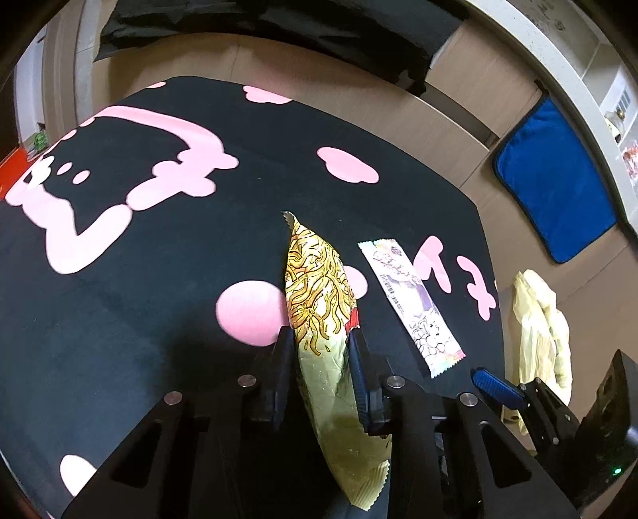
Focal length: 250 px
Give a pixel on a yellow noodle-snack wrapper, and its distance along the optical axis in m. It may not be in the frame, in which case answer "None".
(x=319, y=296), 0.12 m
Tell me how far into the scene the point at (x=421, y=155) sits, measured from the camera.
0.34 m
